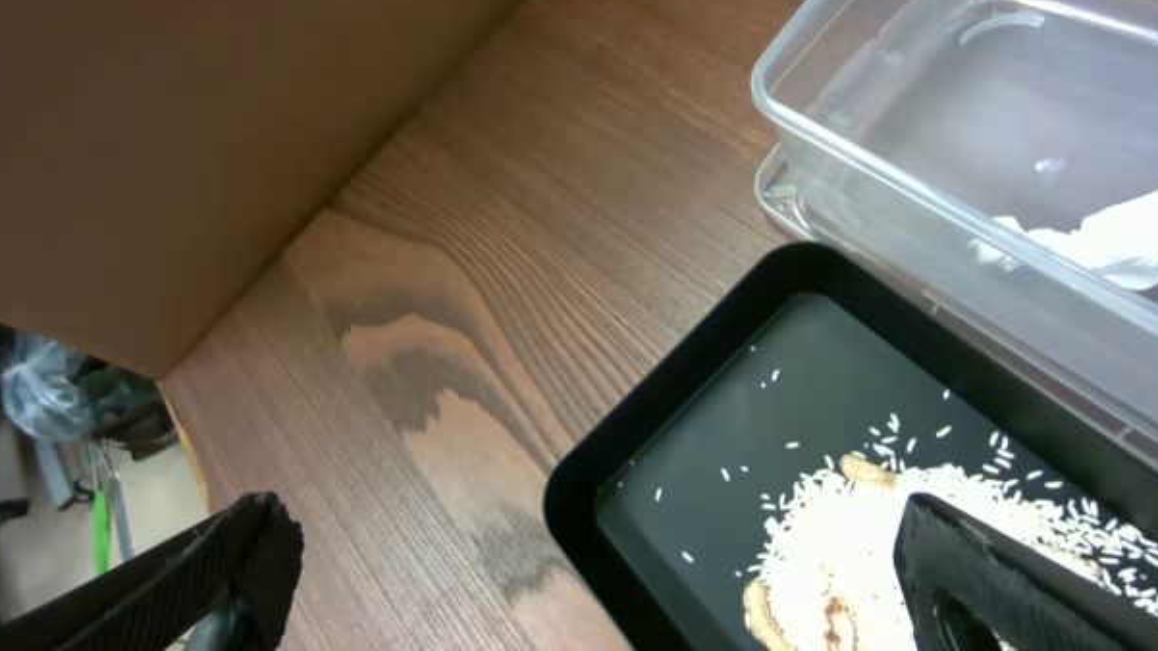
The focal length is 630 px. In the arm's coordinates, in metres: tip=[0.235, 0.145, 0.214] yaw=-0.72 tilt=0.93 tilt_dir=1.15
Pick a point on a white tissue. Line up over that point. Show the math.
White tissue: pixel (1133, 243)
Going straight down, the gripper lands at: (775, 565)
Offset right in the image ≈ 0.159 m
Offset up in the image ≈ 0.118 m
Image right, in the arm's axes = (cos(yaw), sin(yaw)) = (cos(-0.72), sin(-0.72)) = (0.752, -0.659)
Image up, in the arm's axes = (-sin(yaw), cos(yaw)) = (0.659, 0.752)
Move = offset right × image right + offset up × image up = 0.159 × (0.752, -0.659) + 0.118 × (0.659, 0.752) = (0.197, -0.016) m
Goal = tip + move = (0.235, 0.145) + (0.197, -0.016) = (0.432, 0.129) m
Length of the move = √(0.197² + (-0.016)²) = 0.198 m
Lined up before the move (within 0.02 m)? 0.198 ≥ 0.02, so no
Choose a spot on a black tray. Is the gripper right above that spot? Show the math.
Black tray: pixel (814, 322)
Going straight down, the gripper lands at: (775, 565)
Offset right in the image ≈ 0.032 m
Offset up in the image ≈ 0.114 m
Image right, in the arm's axes = (cos(yaw), sin(yaw)) = (cos(-0.72), sin(-0.72)) = (0.752, -0.659)
Image up, in the arm's axes = (-sin(yaw), cos(yaw)) = (0.659, 0.752)
Move = offset right × image right + offset up × image up = 0.032 × (0.752, -0.659) + 0.114 × (0.659, 0.752) = (0.099, 0.065) m
Goal = tip + move = (0.235, 0.145) + (0.099, 0.065) = (0.334, 0.210) m
Length of the move = √(0.099² + 0.065²) = 0.118 m
Lined up (within 0.02 m)? 0.118 ≥ 0.02, so no
